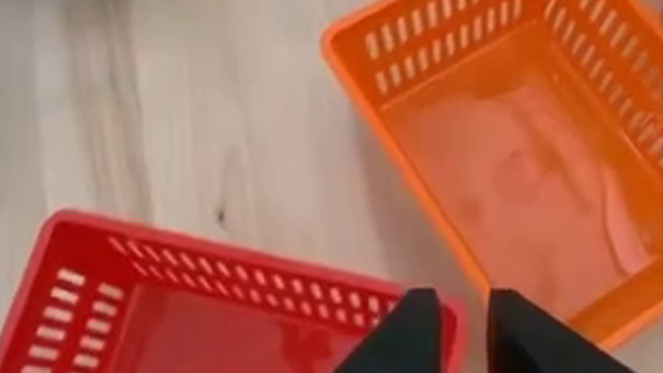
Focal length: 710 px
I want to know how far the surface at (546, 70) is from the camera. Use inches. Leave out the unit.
12.1
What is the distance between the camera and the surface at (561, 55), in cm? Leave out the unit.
30.7
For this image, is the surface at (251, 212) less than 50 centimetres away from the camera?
Yes.
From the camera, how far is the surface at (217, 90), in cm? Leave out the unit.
33.0
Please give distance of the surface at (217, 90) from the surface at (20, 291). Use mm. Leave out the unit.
125
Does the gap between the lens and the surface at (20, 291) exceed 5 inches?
Yes.
